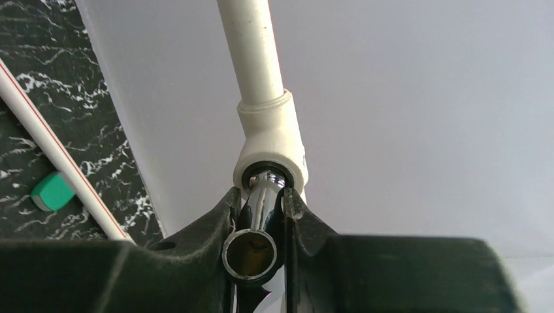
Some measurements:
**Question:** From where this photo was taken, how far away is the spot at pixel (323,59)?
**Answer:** approx. 56.6 centimeters

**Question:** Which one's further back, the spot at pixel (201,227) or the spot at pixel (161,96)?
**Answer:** the spot at pixel (161,96)

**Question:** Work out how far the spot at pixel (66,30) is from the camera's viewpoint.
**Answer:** approx. 49.5 centimeters

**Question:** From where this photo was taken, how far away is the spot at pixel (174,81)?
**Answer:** approx. 59.6 centimeters

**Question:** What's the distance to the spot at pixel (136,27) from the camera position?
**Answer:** approx. 55.8 centimeters

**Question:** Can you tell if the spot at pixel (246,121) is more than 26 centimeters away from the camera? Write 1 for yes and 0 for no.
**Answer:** 0

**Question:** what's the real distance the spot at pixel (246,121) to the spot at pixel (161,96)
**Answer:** approx. 52.0 centimeters

